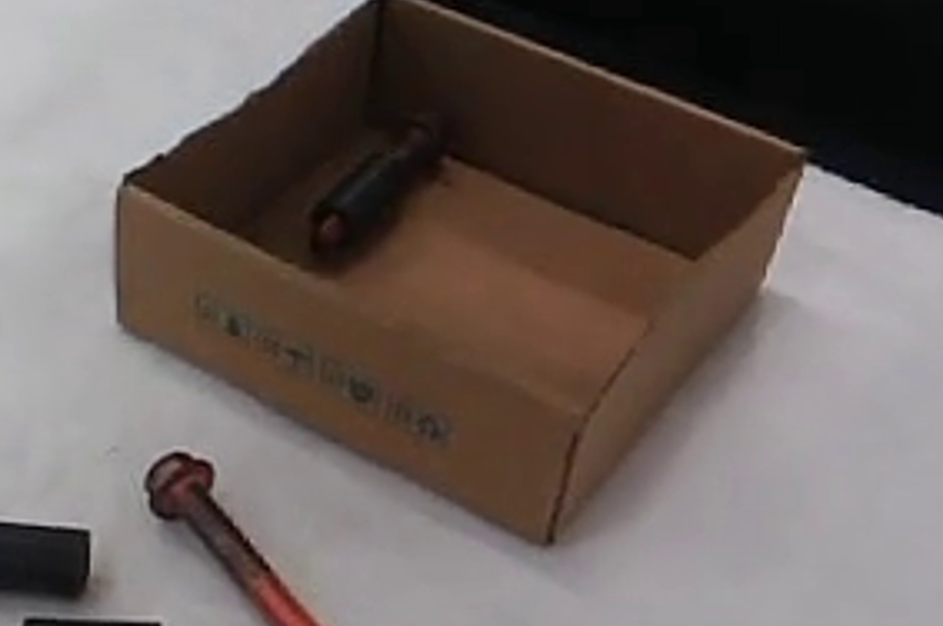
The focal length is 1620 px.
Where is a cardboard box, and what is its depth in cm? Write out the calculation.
Pixel: (574, 344)
Edges: (220, 118), (698, 362)
Size in the image = sqrt((698 - 220)^2 + (362 - 118)^2) = 537 px
Actual size: about 15.9 cm
Depth = focal length * actual size / size in the image = 1620 * 15.9 / 537 = 48.0 cm
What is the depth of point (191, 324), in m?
0.47
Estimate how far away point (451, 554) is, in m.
0.43
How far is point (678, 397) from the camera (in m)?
0.48
